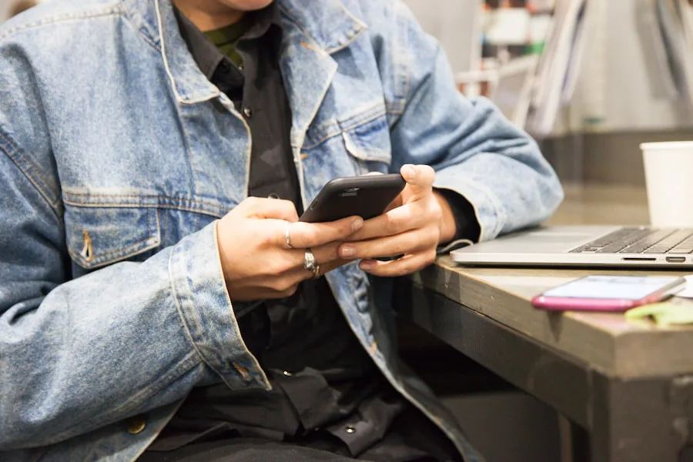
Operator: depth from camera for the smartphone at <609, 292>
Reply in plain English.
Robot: 80 centimetres from the camera.
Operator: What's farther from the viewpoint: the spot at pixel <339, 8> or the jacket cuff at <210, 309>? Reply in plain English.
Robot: The farther one is the spot at pixel <339, 8>.
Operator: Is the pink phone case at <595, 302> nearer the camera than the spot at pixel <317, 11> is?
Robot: yep
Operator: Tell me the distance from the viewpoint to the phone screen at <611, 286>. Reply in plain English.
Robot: About 83 centimetres.
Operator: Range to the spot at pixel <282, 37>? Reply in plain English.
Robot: Approximately 124 centimetres.
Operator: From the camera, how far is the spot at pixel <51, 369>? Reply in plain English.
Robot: I'd estimate 101 centimetres.
